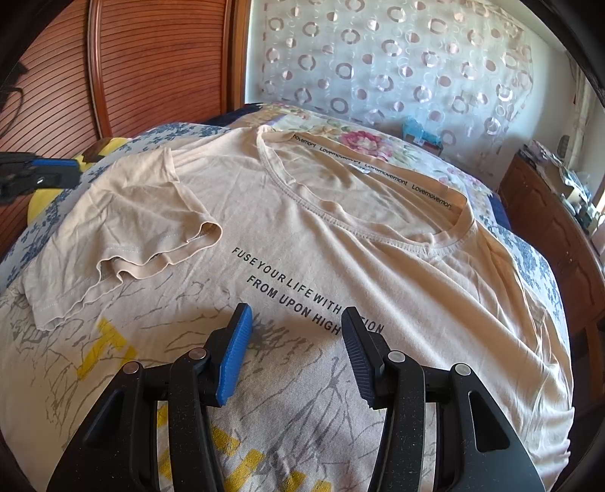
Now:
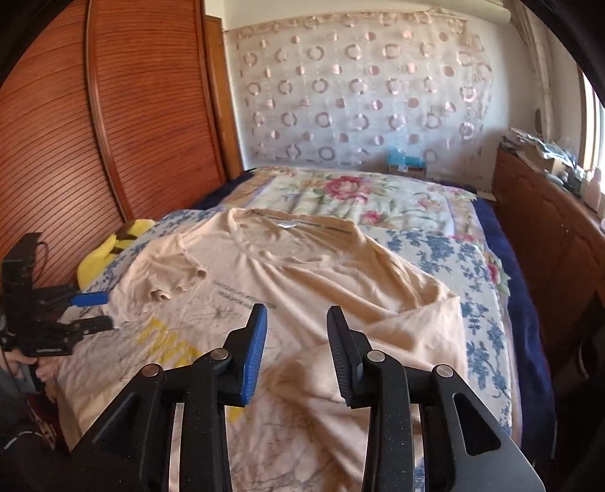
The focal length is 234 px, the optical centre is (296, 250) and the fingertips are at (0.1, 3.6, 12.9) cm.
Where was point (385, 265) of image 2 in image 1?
[504, 271]
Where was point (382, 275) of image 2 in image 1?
[499, 285]
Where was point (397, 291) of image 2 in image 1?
[515, 313]
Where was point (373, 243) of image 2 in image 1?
[488, 234]
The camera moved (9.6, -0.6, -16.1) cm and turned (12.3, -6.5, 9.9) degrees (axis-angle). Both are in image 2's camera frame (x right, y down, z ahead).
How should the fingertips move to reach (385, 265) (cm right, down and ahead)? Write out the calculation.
Same point in image 1: (504, 271)
Lens distortion: too large to triangulate
Depth: about 28.5 cm
Right of the camera: about 11.5 cm
Down from the camera: about 1.8 cm
Offset = (right, down, depth) - fingertips = (11.5, 1.8, 28.5) - (0.1, 3.6, 12.9) = (11.4, -1.8, 15.6) cm
If I closed now, would that point be between the fingertips? no
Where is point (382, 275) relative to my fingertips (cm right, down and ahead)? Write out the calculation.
Same point in image 1: (499, 285)
Lens distortion: too large to triangulate
Depth: about 28.1 cm
Right of the camera: about 10.9 cm
Down from the camera: about 3.2 cm
Offset = (right, down, depth) - fingertips = (10.9, 3.2, 28.1) - (0.1, 3.6, 12.9) = (10.8, -0.4, 15.2) cm
If I closed now, would that point be between the fingertips? no
